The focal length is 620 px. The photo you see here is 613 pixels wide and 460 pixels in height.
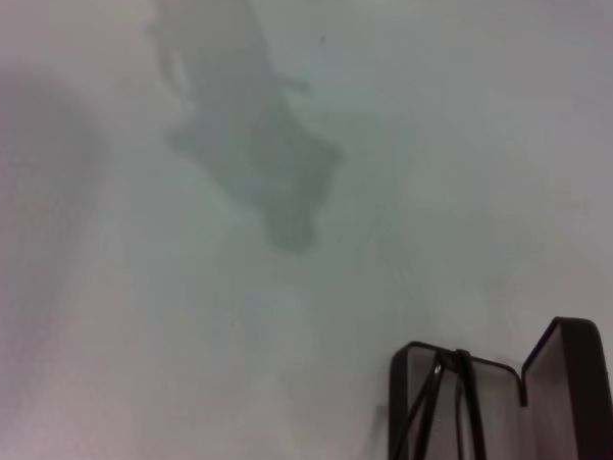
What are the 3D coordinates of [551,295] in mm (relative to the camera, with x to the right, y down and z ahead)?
(136, 36, 343)

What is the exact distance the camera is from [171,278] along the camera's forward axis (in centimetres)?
25.7

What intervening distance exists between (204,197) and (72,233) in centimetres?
5.9

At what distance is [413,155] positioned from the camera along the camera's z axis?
353 mm

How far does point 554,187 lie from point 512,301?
9.9 centimetres

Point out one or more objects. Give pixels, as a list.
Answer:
- case [494, 411]

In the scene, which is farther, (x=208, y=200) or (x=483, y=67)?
(x=483, y=67)

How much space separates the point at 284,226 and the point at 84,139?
9.6 centimetres

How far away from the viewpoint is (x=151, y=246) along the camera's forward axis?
26.1 cm

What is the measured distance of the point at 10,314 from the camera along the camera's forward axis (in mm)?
226

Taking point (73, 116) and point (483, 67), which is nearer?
point (73, 116)

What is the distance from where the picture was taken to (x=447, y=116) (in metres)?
0.382

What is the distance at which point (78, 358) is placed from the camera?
22.8 cm

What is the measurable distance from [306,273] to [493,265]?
4.48 inches

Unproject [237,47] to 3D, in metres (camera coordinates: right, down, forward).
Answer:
(-0.038, -0.100, 0.338)

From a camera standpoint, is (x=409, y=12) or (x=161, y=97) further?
(x=409, y=12)

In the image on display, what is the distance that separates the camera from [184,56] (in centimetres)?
31.9

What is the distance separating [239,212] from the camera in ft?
0.940
